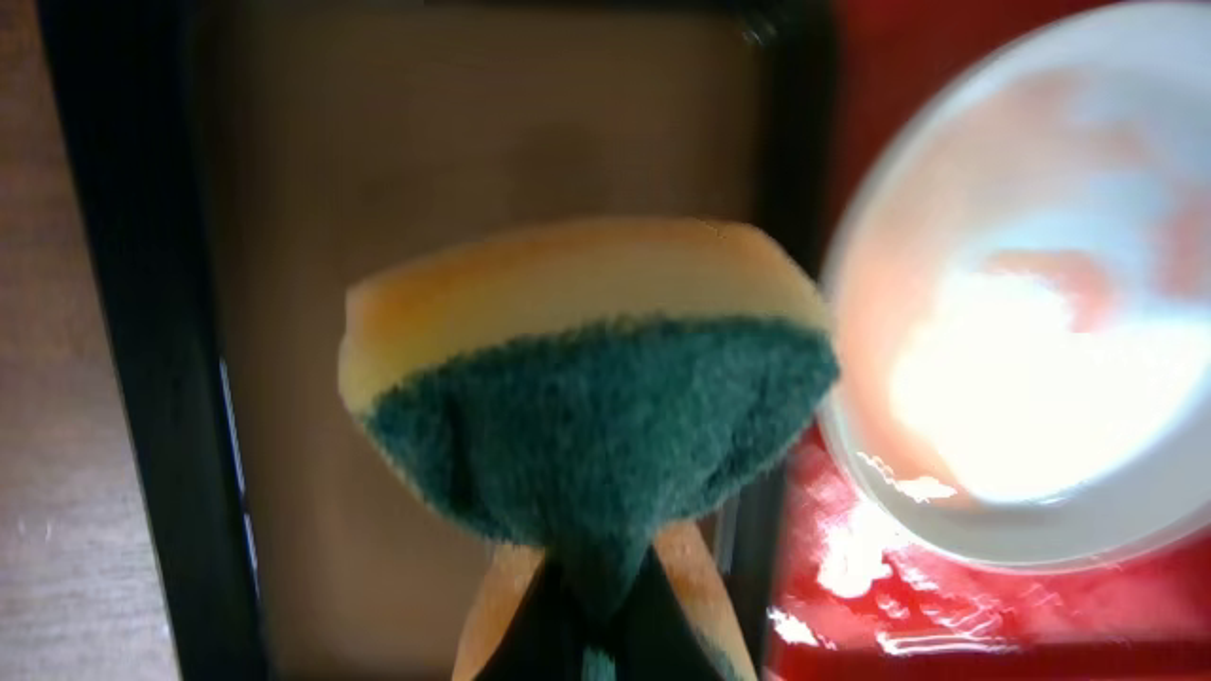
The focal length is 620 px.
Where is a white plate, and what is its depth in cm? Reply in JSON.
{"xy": [1083, 507], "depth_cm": 23.4}
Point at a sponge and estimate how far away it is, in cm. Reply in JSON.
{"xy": [591, 366], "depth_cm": 7.4}
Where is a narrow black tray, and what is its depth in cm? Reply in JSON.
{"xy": [116, 40], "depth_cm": 15.4}
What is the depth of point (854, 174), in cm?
19.7
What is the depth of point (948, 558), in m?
0.241
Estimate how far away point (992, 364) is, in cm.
21.9
